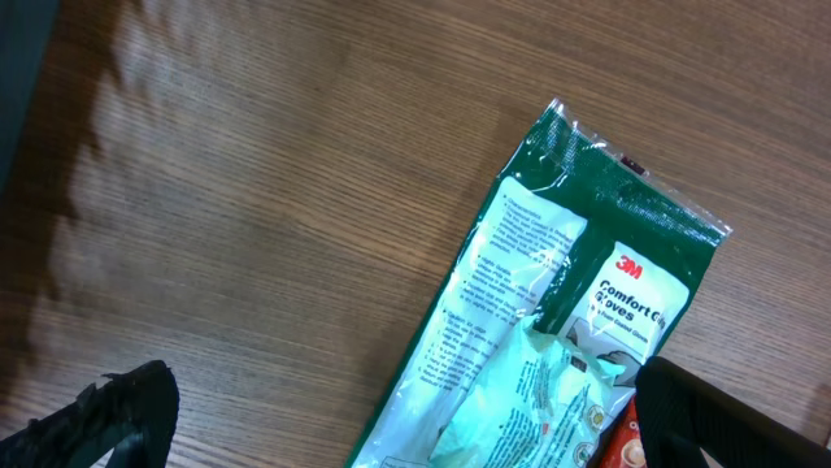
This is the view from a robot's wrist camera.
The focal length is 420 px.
> left or right of the jaws: the packet near x=578, y=208
Return JSON.
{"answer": "right"}
> How far ahead of your fingertips is the packet near x=578, y=208, counting only the way the gripper faces? Report lengths in cm. Return JSON.
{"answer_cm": 14.1}
